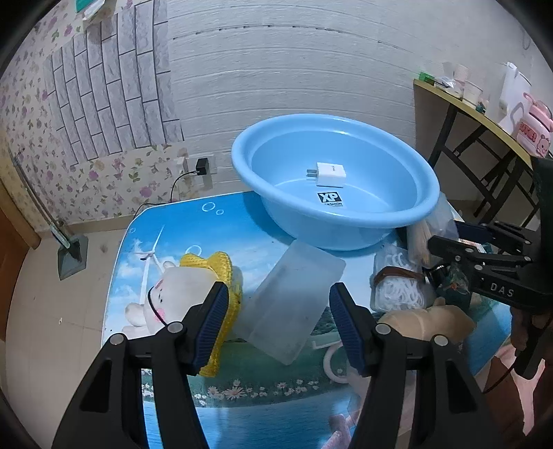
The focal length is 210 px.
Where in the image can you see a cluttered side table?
(467, 103)

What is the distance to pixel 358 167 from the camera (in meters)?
0.325

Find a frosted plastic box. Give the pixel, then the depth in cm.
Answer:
(290, 304), 20.2 cm

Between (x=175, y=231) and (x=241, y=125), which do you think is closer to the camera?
(x=175, y=231)

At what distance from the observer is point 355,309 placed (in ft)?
0.286

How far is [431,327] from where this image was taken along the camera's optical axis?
13.1 cm

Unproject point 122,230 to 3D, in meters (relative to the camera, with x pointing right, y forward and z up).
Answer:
(-0.879, 0.968, 0.005)

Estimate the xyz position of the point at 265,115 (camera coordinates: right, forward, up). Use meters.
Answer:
(-0.045, 0.667, 0.406)

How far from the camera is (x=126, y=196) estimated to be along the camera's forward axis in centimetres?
83.2

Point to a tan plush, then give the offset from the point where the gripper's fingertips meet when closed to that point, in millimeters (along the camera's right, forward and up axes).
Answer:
(424,322), offset (121, 2, -40)

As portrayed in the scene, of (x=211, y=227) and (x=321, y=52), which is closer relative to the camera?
(x=211, y=227)

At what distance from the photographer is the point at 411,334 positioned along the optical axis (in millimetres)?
126

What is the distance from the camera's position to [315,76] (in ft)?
1.851

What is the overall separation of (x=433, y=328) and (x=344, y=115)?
0.769 metres

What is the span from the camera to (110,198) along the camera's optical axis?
2.678 feet

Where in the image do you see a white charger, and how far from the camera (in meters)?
(329,173), 0.309 meters

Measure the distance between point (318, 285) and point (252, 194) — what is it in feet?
0.564

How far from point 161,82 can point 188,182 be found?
0.447 meters

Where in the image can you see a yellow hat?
[235,296]

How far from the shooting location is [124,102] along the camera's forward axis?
20.07 inches

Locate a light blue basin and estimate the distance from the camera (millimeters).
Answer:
[241, 162], 199 millimeters

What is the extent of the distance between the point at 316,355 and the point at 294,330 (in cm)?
3.2

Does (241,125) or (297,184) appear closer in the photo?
(297,184)
